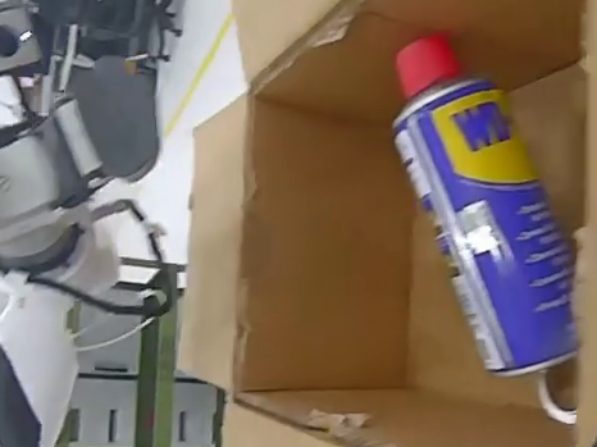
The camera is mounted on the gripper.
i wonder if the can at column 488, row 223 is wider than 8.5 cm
No
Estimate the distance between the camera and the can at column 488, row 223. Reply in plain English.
From the lens, the can at column 488, row 223 is about 32.6 cm away.
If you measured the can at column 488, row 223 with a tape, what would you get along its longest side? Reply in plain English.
The actual length of the can at column 488, row 223 is close to 19.6 cm.
